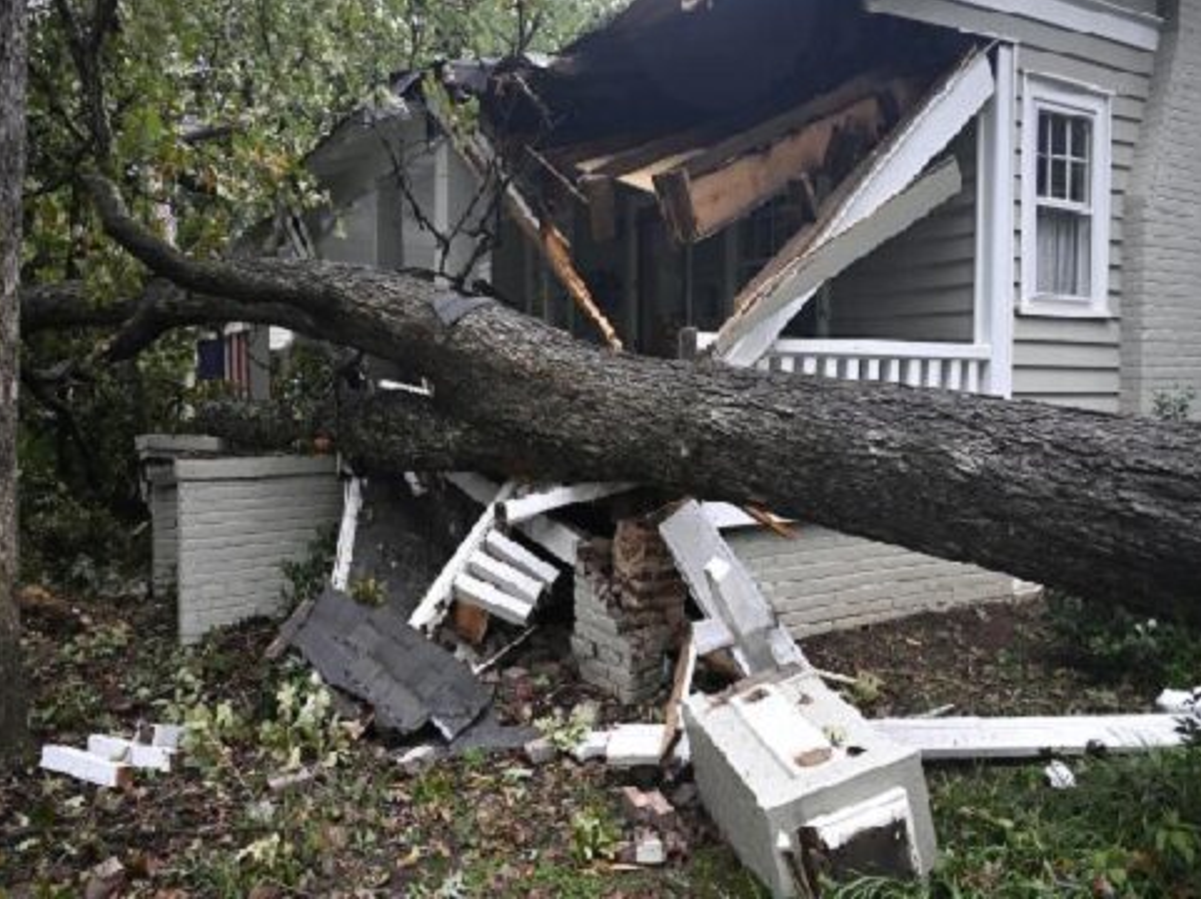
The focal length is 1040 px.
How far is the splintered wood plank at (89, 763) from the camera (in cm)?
441.0
